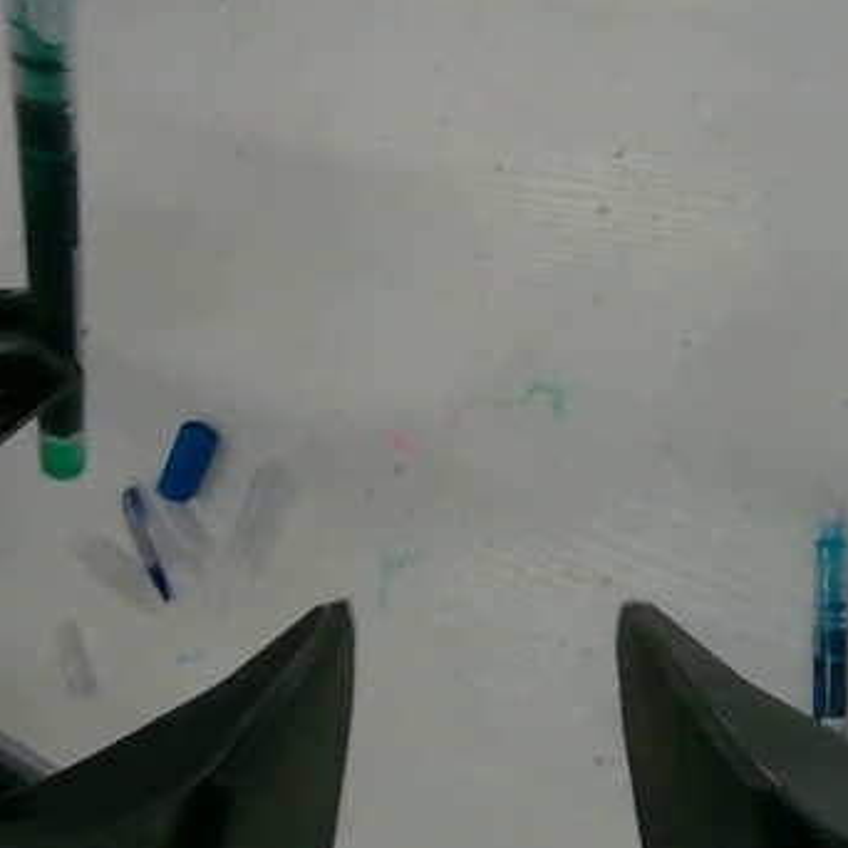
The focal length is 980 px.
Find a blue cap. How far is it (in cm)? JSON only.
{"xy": [194, 447], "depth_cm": 38.8}
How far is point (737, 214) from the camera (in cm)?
29.2
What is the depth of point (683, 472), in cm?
30.4
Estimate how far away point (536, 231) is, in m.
0.324
